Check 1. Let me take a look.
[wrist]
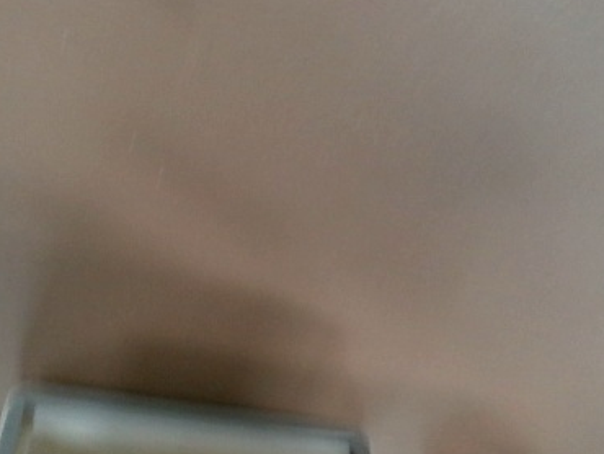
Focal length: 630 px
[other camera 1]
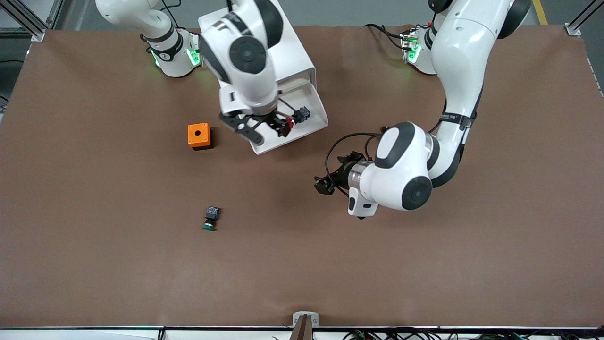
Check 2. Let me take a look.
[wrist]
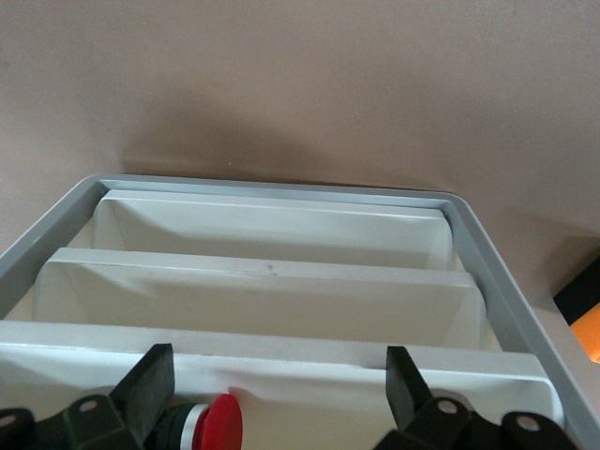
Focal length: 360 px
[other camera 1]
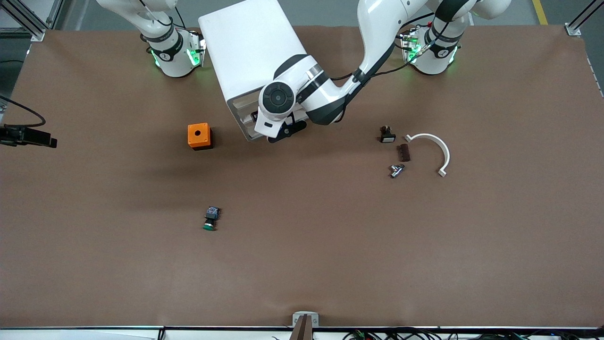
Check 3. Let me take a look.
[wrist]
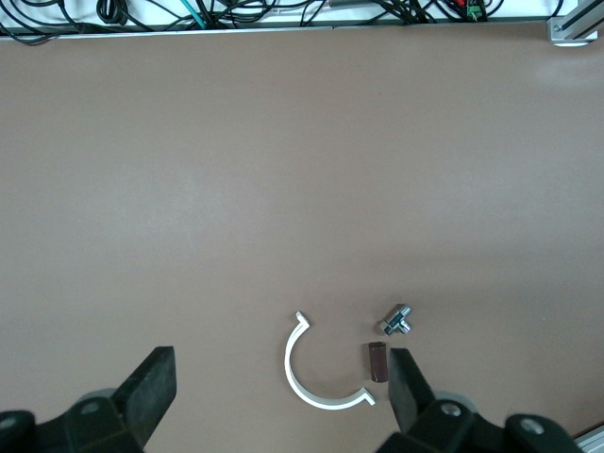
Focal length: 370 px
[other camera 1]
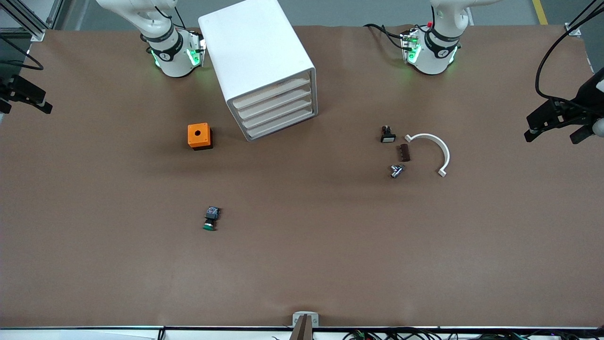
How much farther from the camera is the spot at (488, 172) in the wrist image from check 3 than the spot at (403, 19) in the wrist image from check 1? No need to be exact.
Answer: 34 centimeters
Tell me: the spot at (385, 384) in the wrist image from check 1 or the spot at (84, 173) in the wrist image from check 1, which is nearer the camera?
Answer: The spot at (84, 173) in the wrist image from check 1
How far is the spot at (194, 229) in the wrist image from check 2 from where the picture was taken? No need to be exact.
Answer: 28 centimeters
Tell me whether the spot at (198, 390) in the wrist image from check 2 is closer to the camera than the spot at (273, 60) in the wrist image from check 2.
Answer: Yes
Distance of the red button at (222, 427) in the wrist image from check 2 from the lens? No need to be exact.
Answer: 15 centimeters
